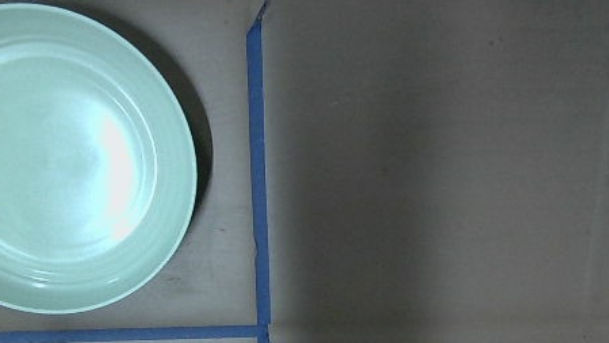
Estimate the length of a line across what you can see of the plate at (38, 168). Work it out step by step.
Physical size ≈ 20.1 cm
Edge pixels: (37, 6), (37, 312)
Apparent size = 312 - 6 = 306 px
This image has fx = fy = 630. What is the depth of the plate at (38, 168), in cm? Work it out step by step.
Depth = focal length × physical size / apparent size = 630 × 20.1 / 306 = 41.4 cm
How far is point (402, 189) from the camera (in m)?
0.438
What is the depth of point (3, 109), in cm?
41.1
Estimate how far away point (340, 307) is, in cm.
46.1
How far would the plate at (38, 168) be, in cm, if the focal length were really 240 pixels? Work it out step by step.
Depth = focal length × physical size / apparent size = 240 × 20.1 / 306 = 15.8 cm
